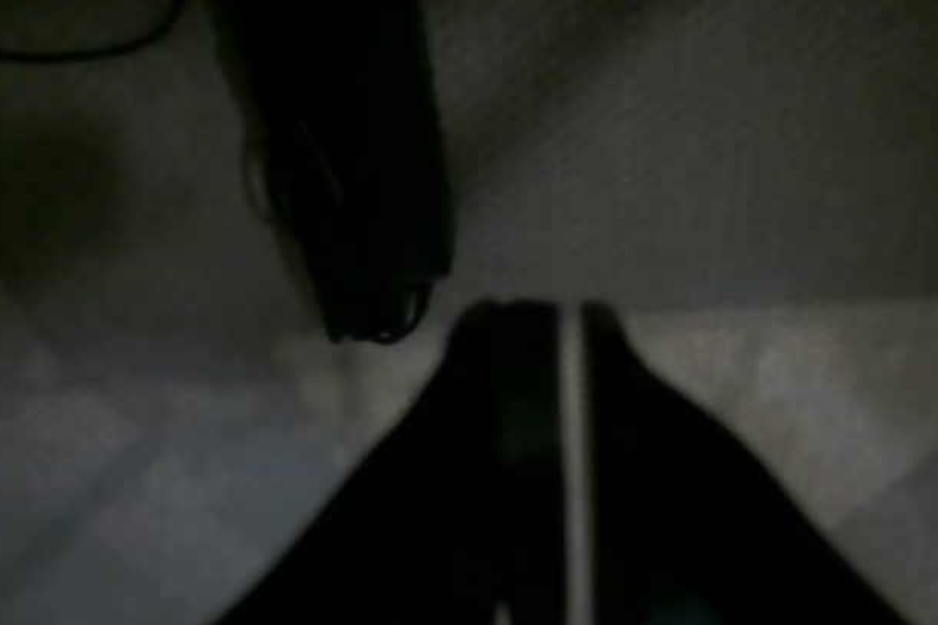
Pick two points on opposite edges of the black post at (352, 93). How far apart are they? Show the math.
Physical size ≈ 12.2 cm
Edges: (255, 122), (431, 70)
Size in pixels = sqrt((431 - 255)^2 + (122 - 70)^2) = 184 px
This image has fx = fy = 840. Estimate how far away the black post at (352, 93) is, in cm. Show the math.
Depth = focal length * physical size / size in pixels = 840 * 12.2 / 184 = 55.7 cm
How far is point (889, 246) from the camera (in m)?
0.707
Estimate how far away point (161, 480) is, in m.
0.867
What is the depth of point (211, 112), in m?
0.605
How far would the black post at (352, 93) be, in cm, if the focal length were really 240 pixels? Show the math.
Depth = focal length * physical size / size in pixels = 240 * 12.2 / 184 = 15.9 cm
